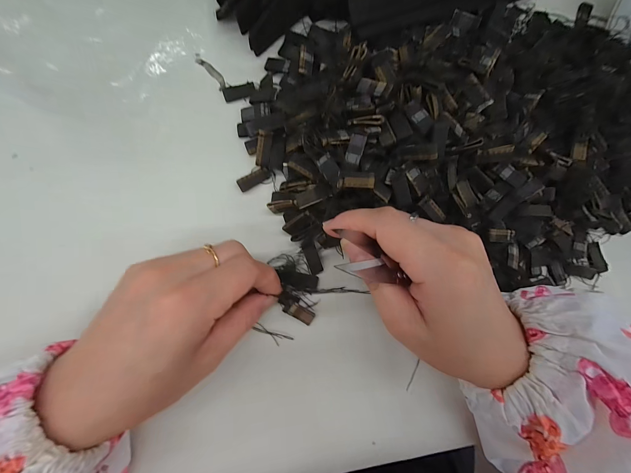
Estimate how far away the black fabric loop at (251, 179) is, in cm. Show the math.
Opposite edges: (239, 188), (268, 169)
Actual span ~ 2.5 cm
Span in the image = sqrt((268 - 239)**2 + (188 - 169)**2) = 35 px
Focal length ~ 270 px
Depth = focal length * actual span / span in the image = 270 * 2.5 / 35 = 19.3 cm
